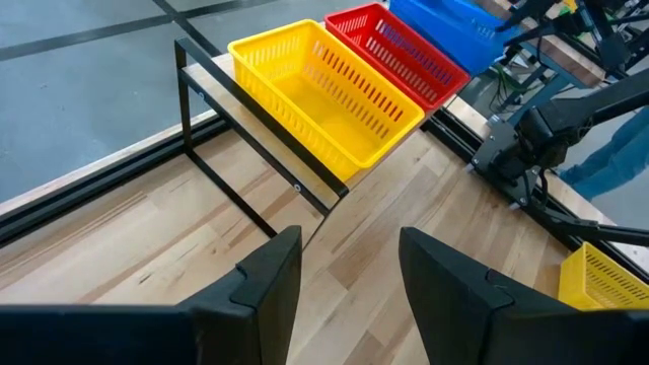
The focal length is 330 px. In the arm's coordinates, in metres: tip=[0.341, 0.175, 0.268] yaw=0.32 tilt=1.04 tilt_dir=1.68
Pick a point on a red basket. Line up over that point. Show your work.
Red basket: at (377, 35)
Spot straight below the gripper: below the picture
Error right in the picture ~ 0.095 m
Error up in the picture ~ 0.371 m
Picture right, in the arm's axes = (cos(yaw), sin(yaw)) = (cos(0.32), sin(0.32)) = (0.949, 0.315)
Picture up, in the arm's axes = (-sin(yaw), cos(yaw)) = (-0.315, 0.949)
Move = error right * picture right + error up * picture up = 0.095 * (0.949, 0.315) + 0.371 * (-0.315, 0.949) = (-0.027, 0.382) m
Goal = tip + move = (0.341, 0.175) + (-0.027, 0.382) = (0.314, 0.557) m
Length of the move = sqrt((-0.027)**2 + 0.382**2) = 0.383 m
Already lined up (within 0.02 m)? 0.383 >= 0.02, so no
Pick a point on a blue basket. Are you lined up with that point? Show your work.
Blue basket: at (449, 30)
Spot straight below the gripper: below the picture
Error right in the picture ~ 0.189 m
Error up in the picture ~ 0.383 m
Picture right, in the arm's axes = (cos(yaw), sin(yaw)) = (cos(0.32), sin(0.32)) = (0.949, 0.315)
Picture up, in the arm's axes = (-sin(yaw), cos(yaw)) = (-0.315, 0.949)
Move = error right * picture right + error up * picture up = 0.189 * (0.949, 0.315) + 0.383 * (-0.315, 0.949) = (0.059, 0.423) m
Goal = tip + move = (0.341, 0.175) + (0.059, 0.423) = (0.400, 0.598) m
Length of the move = sqrt(0.059**2 + 0.423**2) = 0.427 m
Lined up (within 0.02 m)? 0.427 >= 0.02, so no
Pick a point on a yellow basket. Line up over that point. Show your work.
Yellow basket: at (346, 112)
Spot straight below the gripper: below the picture
Error right in the picture ~ 0.054 m
Error up in the picture ~ 0.227 m
Picture right, in the arm's axes = (cos(yaw), sin(yaw)) = (cos(0.32), sin(0.32)) = (0.949, 0.315)
Picture up, in the arm's axes = (-sin(yaw), cos(yaw)) = (-0.315, 0.949)
Move = error right * picture right + error up * picture up = 0.054 * (0.949, 0.315) + 0.227 * (-0.315, 0.949) = (-0.020, 0.232) m
Goal = tip + move = (0.341, 0.175) + (-0.020, 0.232) = (0.321, 0.407) m
Length of the move = sqrt((-0.020)**2 + 0.232**2) = 0.233 m
Already lined up (within 0.02 m)? 0.233 >= 0.02, so no
